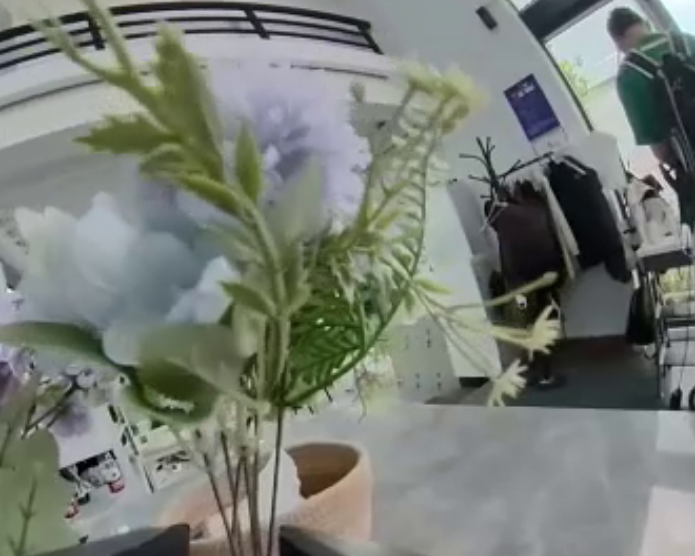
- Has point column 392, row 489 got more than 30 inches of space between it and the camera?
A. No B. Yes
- A
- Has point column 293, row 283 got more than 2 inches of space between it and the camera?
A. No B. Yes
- B
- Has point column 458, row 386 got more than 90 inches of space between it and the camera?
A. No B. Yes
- B
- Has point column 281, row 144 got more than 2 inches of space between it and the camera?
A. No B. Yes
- B
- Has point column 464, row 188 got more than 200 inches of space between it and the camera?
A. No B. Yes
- A
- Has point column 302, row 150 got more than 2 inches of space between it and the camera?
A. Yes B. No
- A
